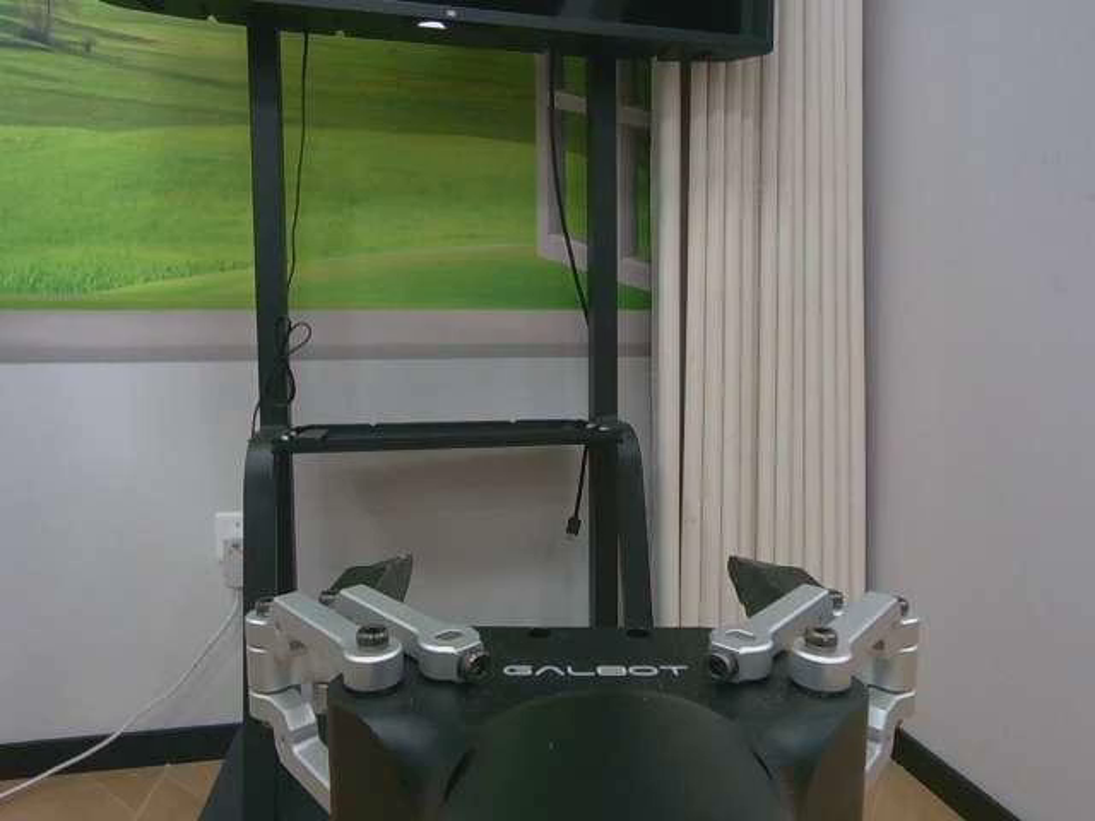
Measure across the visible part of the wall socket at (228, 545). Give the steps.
Physical size ≈ 12.4 cm
Endpoints: (228, 512), (228, 585)
Size in the image = 585 − 512 = 73 px
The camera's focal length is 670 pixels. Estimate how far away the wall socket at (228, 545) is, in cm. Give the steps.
Distance = focal length × physical size / size in the image = 670 × 12.4 / 73 = 113.8 cm
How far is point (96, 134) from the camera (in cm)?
104.3
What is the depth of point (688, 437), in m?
1.092
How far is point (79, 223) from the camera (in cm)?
104.8
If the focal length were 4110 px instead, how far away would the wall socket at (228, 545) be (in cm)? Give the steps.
Distance = focal length × physical size / size in the image = 4110 × 12.4 / 73 = 698.1 cm
